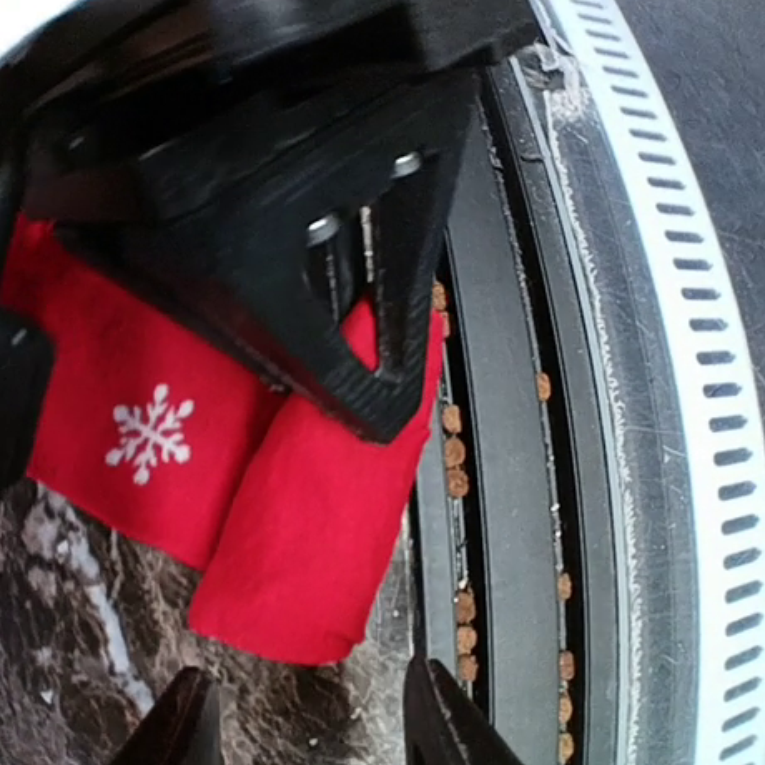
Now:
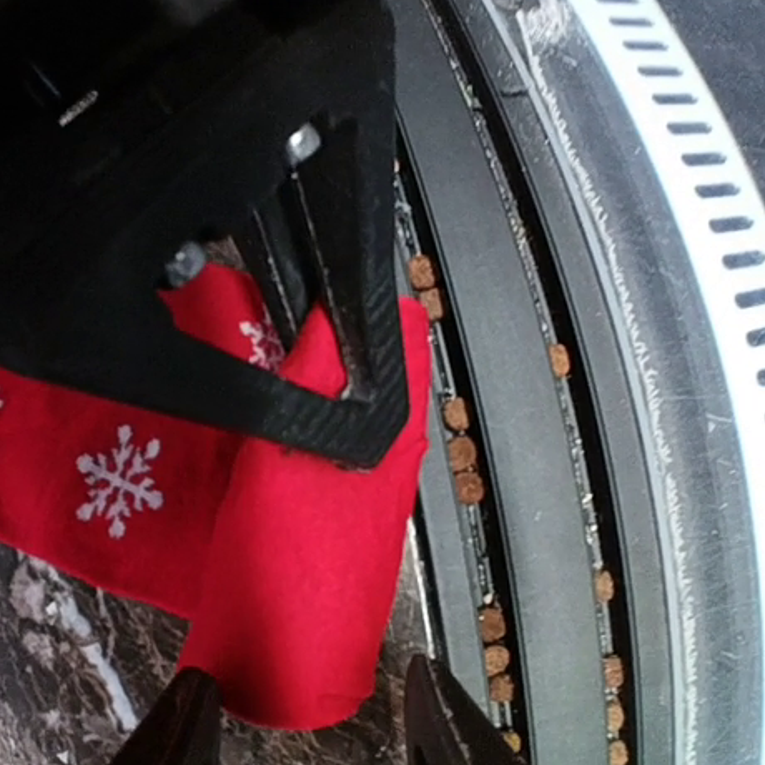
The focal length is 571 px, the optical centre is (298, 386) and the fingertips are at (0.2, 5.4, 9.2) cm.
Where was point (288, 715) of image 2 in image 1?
[294, 649]
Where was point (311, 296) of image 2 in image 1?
[357, 293]
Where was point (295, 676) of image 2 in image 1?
[311, 609]
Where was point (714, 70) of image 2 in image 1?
[703, 164]
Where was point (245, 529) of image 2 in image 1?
[279, 476]
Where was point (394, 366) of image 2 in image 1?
[418, 360]
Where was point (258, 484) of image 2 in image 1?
[297, 438]
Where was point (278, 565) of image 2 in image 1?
[306, 510]
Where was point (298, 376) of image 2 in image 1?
[354, 347]
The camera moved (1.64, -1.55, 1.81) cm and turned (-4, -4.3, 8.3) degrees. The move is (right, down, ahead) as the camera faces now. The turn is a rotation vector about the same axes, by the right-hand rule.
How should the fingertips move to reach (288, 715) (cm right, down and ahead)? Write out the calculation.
In image 1: (294, 649)
Lens distortion: too large to triangulate
Depth ≈ 9.3 cm
Right of the camera ≈ -0.2 cm
Down from the camera ≈ 6.0 cm
From the fingertips = (right, down, depth) − fingertips = (-0.2, 6.0, 9.3) − (0.2, 5.4, 9.2) = (-0.4, 0.6, 0.1) cm
Between the fingers? yes
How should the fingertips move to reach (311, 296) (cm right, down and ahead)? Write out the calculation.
In image 1: (357, 293)
Lens distortion: small
Without the rotation = (357, 293) rotated by (4, 4.3, -8.3) degrees = (384, 240)
Shift in x = 384 − 311 = 73 px
Pixels from centre = 384 − 298 = 86 px
Depth = (focal length × move right − pixels from centre × move ahead) ÷ shift = (571 × 1.64 − 86 × 1.81) ÷ 73 = (936.44 − 155.66) ÷ 73 = 780.78 ÷ 73 = 10.7 cm
Right of the camera = (x − centre x) × depth ÷ focal length = (311 − 298) × 10.7 ÷ 571 = 0.2 cm
Down from the camera = (y − centre y) × depth ÷ focal length = (296 − 386) × 10.7 ÷ 571 = -1.7 cm
From the fingertips = (right, down, depth) − fingertips = (0.2, -1.7, 10.7) − (0.2, 5.4, 9.2) = (0.0, -7.1, 1.5) cm
Between the fingers? no
